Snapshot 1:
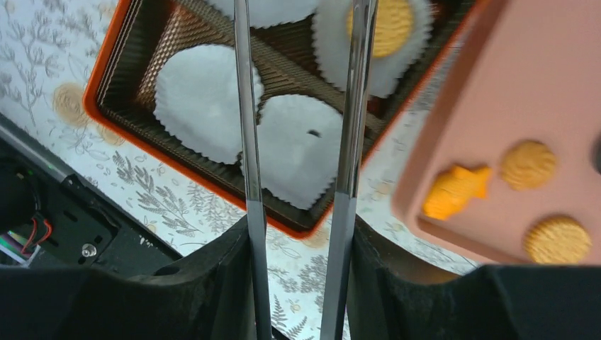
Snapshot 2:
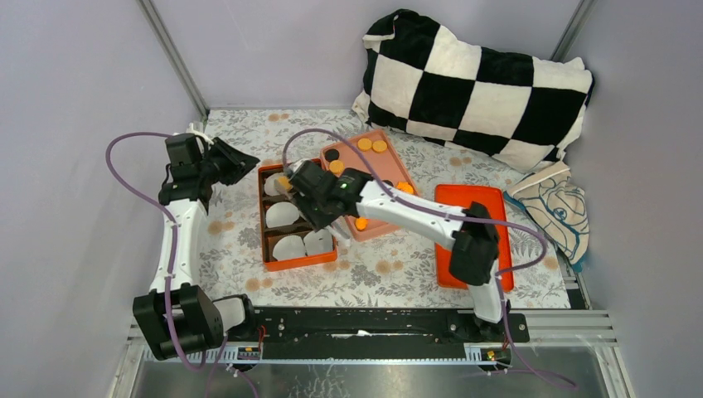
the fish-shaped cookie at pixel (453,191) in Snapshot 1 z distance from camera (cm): 24.8
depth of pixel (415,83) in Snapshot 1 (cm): 20.8
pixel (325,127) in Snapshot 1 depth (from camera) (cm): 26.5
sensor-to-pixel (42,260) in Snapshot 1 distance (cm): 32.8
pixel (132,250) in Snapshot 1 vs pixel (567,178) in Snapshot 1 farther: pixel (132,250) in Snapshot 1
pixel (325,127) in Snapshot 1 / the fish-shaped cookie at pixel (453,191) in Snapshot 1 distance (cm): 11.8
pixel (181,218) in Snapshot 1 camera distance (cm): 30.8
